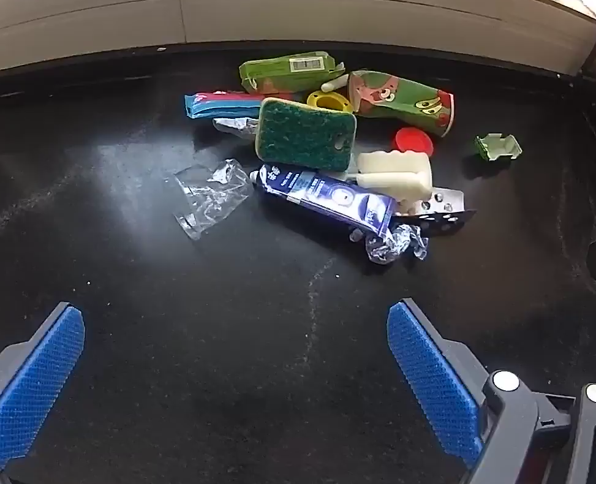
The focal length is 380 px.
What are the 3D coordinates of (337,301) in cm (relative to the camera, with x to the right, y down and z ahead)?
(3.8, 5.6, 35.2)

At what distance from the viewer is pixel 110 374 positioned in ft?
0.972

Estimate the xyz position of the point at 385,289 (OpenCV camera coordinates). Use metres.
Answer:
(0.086, 0.047, 0.361)

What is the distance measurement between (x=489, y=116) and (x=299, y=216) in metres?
0.337

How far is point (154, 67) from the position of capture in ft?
1.413

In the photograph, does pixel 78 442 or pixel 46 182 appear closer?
pixel 78 442

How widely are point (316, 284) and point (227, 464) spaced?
18.4cm

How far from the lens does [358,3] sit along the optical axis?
39.4 centimetres

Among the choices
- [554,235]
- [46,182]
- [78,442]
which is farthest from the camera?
[554,235]

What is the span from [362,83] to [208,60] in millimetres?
200

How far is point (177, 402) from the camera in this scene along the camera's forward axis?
0.974 feet

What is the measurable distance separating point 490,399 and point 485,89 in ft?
1.864

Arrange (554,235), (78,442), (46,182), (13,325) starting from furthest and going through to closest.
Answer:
(554,235), (46,182), (13,325), (78,442)

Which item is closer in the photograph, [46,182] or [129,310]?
[129,310]

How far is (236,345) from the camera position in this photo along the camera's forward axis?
0.325 metres

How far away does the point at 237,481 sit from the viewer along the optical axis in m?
0.276

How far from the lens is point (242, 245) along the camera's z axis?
1.190 feet

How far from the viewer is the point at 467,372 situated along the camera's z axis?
0.278ft

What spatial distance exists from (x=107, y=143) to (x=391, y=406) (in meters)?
0.417

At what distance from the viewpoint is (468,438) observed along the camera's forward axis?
0.071 m

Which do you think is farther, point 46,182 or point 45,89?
point 45,89

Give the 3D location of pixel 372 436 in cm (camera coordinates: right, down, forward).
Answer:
(7.3, 17.5, 30.5)

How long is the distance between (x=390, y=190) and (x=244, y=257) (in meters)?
0.160
